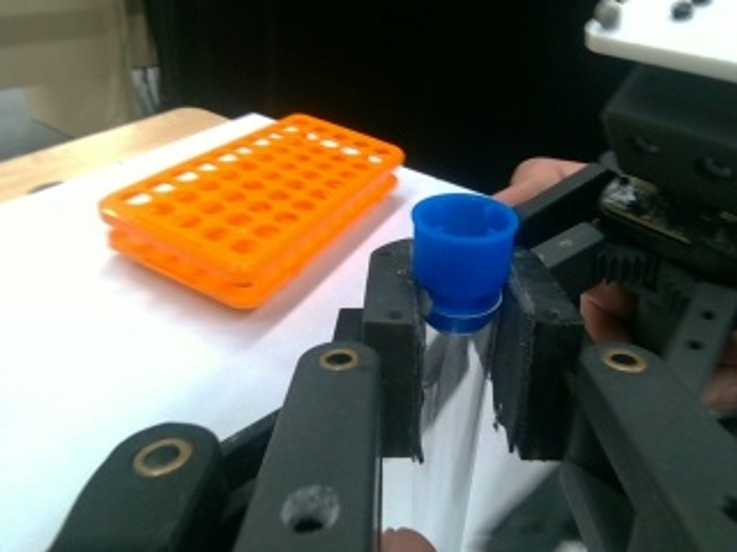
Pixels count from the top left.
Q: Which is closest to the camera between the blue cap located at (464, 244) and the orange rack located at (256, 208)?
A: The blue cap
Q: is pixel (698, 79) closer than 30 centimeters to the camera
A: Yes
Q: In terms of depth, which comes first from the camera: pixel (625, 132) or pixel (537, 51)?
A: Pixel (625, 132)
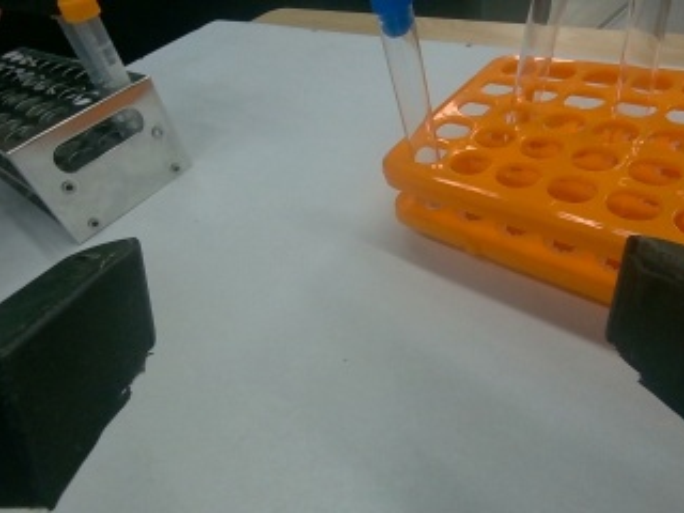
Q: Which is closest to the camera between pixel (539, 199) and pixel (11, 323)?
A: Pixel (11, 323)
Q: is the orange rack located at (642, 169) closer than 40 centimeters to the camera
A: Yes
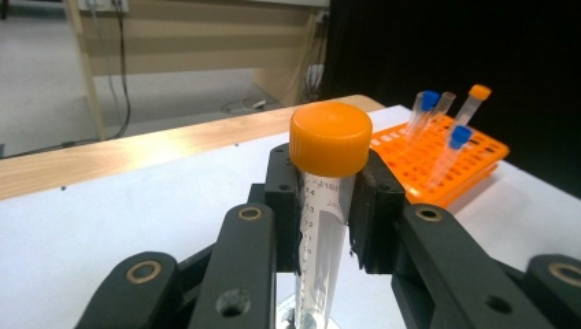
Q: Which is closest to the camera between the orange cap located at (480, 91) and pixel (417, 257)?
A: Pixel (417, 257)
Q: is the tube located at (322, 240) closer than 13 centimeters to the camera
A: Yes
